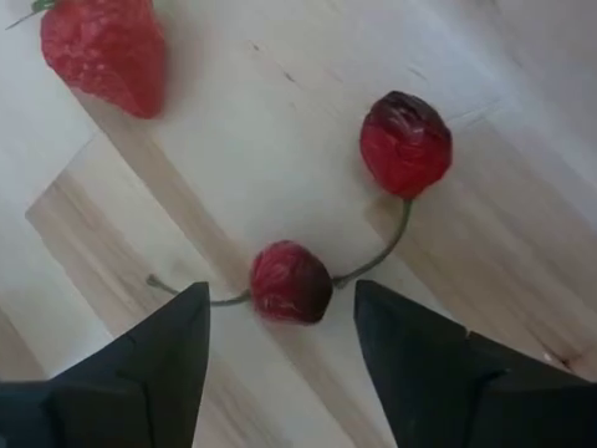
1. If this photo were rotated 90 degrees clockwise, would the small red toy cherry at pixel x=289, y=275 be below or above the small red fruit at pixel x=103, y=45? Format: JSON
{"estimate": "below"}
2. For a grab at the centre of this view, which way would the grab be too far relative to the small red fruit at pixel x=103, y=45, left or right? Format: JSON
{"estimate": "right"}
